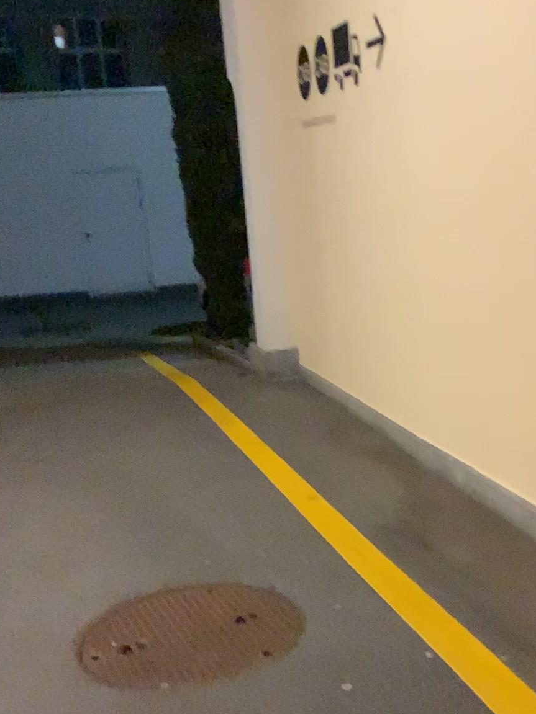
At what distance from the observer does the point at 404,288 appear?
489 centimetres

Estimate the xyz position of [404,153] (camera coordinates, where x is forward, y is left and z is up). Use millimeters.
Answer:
(4704, -650, 964)

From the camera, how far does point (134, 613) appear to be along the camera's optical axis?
3.45m

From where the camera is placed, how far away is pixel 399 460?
491cm

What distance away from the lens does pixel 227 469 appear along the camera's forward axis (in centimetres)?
496

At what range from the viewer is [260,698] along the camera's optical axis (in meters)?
2.80

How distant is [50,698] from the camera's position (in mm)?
2916

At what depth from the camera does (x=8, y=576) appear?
388cm

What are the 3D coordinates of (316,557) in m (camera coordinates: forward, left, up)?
(3.79, -0.19, -0.79)

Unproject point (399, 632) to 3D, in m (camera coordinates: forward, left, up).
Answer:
(3.10, -0.42, -0.89)

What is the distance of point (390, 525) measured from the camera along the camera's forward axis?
403 cm

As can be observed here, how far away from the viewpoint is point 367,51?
16.5 feet
